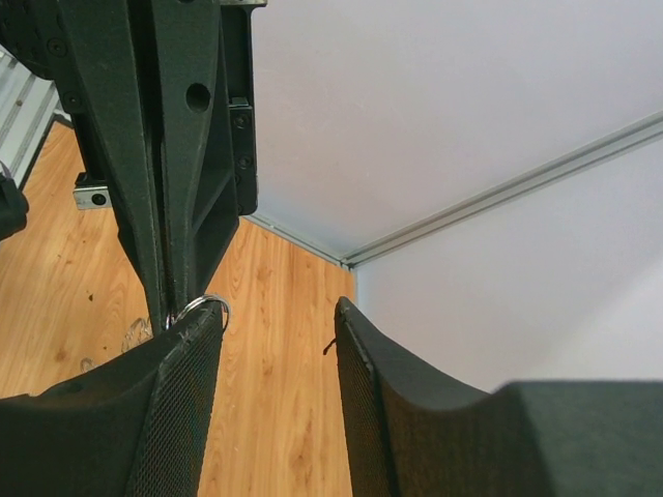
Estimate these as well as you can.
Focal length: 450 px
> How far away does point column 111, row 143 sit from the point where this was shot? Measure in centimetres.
Around 13.7 centimetres.
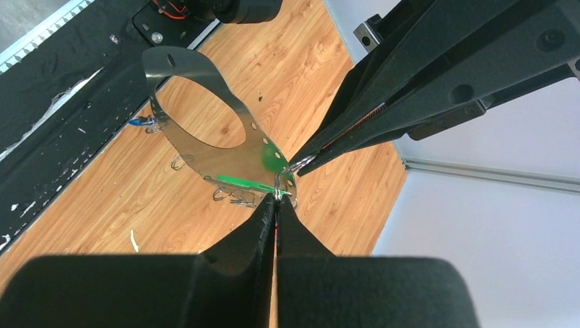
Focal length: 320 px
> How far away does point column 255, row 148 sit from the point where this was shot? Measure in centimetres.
Around 16.4 centimetres.
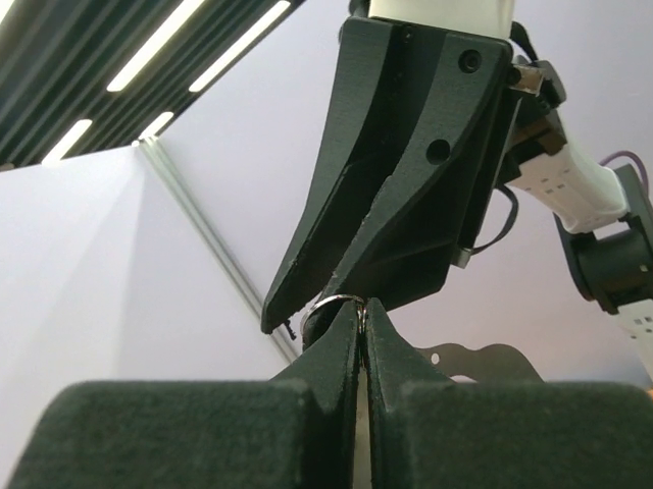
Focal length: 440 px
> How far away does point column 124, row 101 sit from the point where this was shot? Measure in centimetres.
Around 348.0 centimetres.
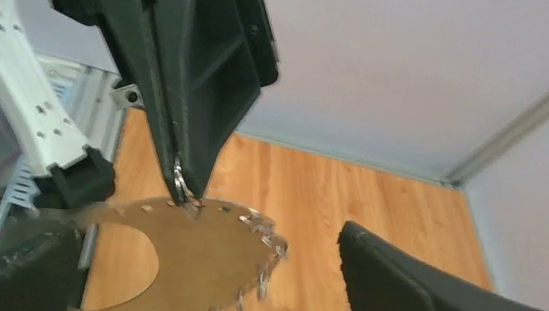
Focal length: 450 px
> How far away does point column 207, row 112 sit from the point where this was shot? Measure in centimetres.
Around 16.3 centimetres.
